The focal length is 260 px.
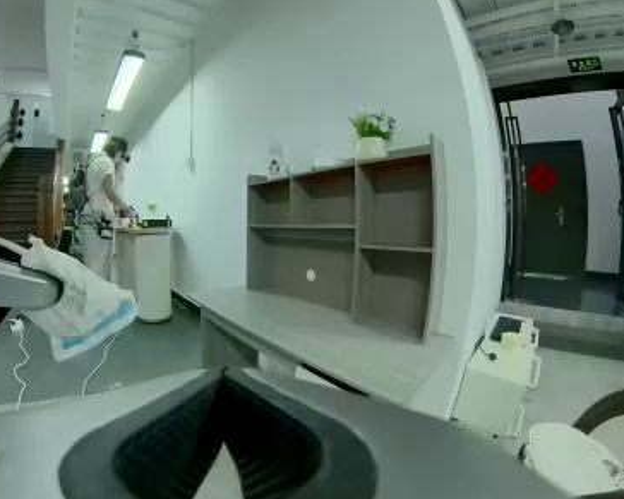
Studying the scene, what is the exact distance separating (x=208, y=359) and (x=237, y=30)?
2.121 metres

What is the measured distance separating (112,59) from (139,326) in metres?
2.707

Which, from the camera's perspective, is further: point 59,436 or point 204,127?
point 204,127

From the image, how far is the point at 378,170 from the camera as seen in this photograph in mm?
959

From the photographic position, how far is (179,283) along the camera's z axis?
2.185 m

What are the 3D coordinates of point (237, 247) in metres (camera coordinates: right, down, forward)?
(-0.461, -0.009, 1.578)

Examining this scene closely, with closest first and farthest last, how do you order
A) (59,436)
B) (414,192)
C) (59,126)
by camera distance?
(59,436) → (414,192) → (59,126)

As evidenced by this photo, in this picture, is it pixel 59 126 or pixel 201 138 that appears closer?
pixel 201 138

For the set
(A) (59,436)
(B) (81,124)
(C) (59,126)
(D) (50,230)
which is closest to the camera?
(A) (59,436)

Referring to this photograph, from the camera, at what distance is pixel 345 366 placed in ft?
2.122

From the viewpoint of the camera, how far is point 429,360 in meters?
0.692

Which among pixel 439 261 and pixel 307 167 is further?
pixel 307 167

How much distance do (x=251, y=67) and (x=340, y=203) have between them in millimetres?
1074

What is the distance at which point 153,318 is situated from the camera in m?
1.738

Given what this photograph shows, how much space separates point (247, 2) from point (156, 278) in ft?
7.152

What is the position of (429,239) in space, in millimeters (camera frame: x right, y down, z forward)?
(394, -31, 889)

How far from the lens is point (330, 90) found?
1.071 meters

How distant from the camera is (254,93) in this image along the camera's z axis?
138.1 centimetres

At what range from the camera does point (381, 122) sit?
85.1 cm

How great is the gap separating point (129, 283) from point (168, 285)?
335mm

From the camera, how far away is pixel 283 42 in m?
1.195

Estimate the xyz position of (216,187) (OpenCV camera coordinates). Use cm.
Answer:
(-65.0, -43.9, 169.2)

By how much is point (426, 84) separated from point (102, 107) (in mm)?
3852
